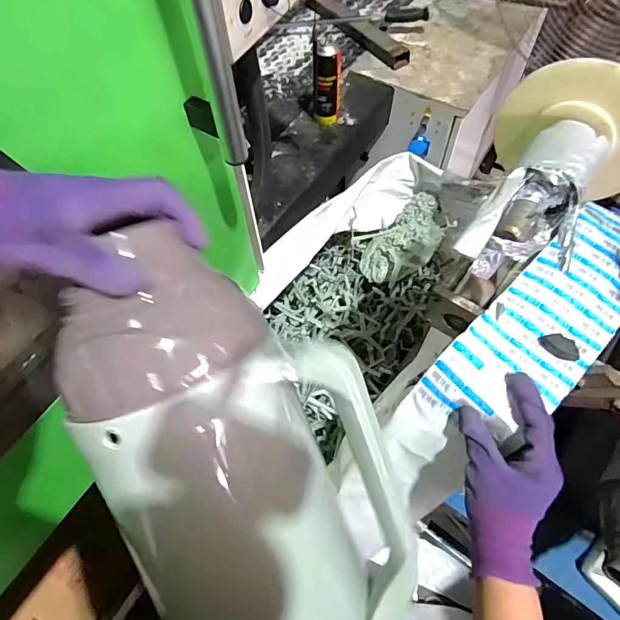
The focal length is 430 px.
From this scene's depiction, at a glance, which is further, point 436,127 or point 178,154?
point 436,127

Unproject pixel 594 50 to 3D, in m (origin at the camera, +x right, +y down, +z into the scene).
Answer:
(0.832, -0.759, 1.264)

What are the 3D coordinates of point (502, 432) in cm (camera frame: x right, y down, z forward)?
(18.5, 11.8, 41.5)

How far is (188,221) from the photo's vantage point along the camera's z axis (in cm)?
31.0

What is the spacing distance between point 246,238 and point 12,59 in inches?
17.32

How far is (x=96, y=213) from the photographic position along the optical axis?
0.271 meters

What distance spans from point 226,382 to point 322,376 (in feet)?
0.221

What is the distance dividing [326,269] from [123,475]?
79.5 centimetres

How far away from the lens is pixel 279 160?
1.073 metres

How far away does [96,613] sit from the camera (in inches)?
42.84

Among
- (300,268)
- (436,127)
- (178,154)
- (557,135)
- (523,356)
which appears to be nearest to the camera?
(557,135)

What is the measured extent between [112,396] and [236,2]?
0.494m

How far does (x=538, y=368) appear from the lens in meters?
0.426

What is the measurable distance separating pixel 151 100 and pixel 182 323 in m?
0.309

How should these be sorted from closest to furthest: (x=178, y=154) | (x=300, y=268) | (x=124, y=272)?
(x=124, y=272) < (x=178, y=154) < (x=300, y=268)

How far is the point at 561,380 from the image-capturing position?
16.56 inches

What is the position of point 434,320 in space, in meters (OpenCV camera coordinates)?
(0.152, 0.012, 0.525)

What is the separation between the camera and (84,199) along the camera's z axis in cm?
26.8

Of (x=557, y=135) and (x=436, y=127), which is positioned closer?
(x=557, y=135)

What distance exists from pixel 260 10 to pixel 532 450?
0.601 metres

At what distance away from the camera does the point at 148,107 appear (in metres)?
0.478

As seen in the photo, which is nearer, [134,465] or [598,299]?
[134,465]

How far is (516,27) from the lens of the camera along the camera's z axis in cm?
124.9
